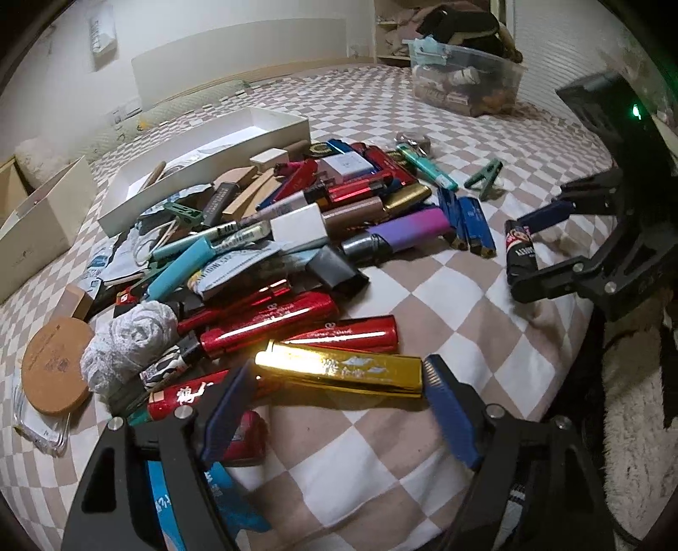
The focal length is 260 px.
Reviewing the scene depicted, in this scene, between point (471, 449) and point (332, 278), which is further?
point (332, 278)

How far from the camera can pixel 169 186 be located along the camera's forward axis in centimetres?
24.5

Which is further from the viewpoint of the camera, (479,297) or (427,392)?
(479,297)

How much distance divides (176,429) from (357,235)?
0.161 metres

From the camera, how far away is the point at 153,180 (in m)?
0.250

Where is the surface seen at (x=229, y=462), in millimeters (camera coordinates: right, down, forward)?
(-54, 86, 102)

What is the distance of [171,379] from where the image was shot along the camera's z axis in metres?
0.119

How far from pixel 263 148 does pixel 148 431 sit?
32.4cm

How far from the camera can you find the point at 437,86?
1.648 ft

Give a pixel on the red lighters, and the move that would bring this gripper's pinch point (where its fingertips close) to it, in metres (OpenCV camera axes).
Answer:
[271,322], offset (-0.036, -0.017, 0.010)

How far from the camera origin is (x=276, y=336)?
14.1 centimetres

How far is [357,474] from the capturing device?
0.096 m

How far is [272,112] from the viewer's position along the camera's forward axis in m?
0.376

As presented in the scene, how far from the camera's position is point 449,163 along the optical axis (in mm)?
287

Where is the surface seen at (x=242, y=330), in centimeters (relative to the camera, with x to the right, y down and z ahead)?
(-5.2, 2.2, 13.7)

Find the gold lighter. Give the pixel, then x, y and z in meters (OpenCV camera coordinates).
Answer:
(339, 371), at (0.001, 0.036, 0.113)

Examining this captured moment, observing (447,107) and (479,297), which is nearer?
(479,297)

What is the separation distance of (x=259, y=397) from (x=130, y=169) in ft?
1.784

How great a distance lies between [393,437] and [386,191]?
0.190 m
